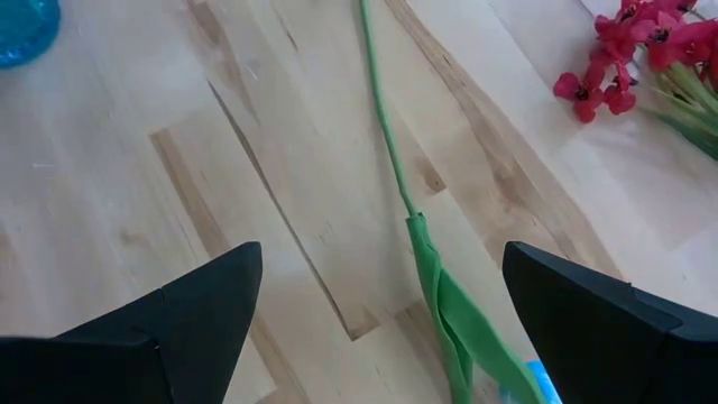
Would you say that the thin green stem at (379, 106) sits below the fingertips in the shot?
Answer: no
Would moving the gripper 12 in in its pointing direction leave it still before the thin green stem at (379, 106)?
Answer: no
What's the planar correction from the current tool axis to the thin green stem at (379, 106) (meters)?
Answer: right 0.002 m and up 0.031 m
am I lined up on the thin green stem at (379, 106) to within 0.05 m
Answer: yes
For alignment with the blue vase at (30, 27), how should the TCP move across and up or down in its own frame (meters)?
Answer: left 0.195 m and up 0.074 m
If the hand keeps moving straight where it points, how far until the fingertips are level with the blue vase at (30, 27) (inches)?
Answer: 5.0 in
